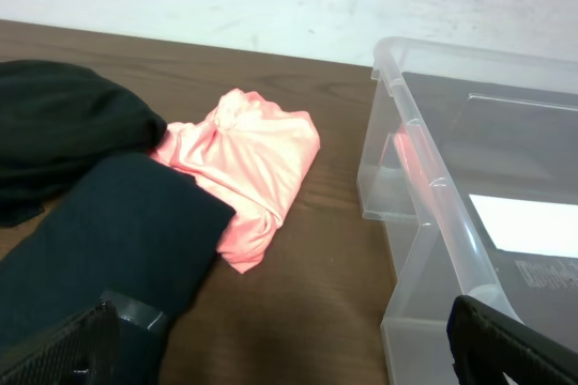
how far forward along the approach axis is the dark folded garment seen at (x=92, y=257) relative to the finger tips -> Looks like 4.2in.
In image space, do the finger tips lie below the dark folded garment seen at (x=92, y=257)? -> Yes.
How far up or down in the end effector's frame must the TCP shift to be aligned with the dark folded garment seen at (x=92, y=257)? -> It's 2.4in down in the gripper's frame.
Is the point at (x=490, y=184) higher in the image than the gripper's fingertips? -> Yes.
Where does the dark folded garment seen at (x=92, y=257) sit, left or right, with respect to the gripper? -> From what I can see, left.
